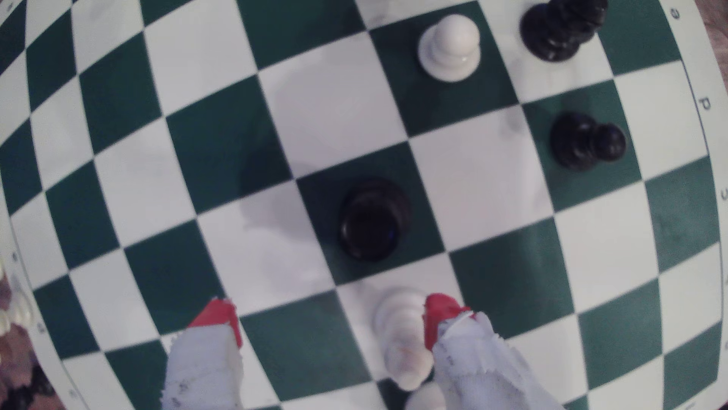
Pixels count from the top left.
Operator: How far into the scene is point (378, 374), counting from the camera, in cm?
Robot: The camera is 14.6 cm from point (378, 374).
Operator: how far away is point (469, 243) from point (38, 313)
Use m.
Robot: I'd say 0.189 m.
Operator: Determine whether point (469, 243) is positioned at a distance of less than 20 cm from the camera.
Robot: yes
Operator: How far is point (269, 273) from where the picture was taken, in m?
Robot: Depth: 0.143 m.
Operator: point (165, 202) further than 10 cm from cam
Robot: yes
